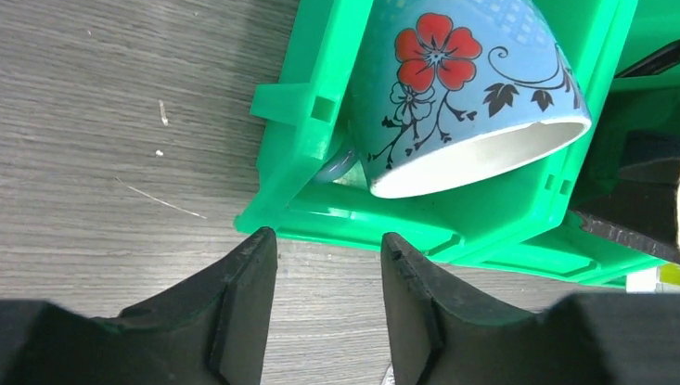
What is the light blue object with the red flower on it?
A cup or mug
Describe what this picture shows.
A gripper's two dark fingers are near a green bin holding a light blue cup with a red flower design, on a grey wood-grain surface, with some dark objects in another green compartment at the right.
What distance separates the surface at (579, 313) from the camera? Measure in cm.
roughly 3.5 centimeters
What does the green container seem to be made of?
It seems to be made of plastic.
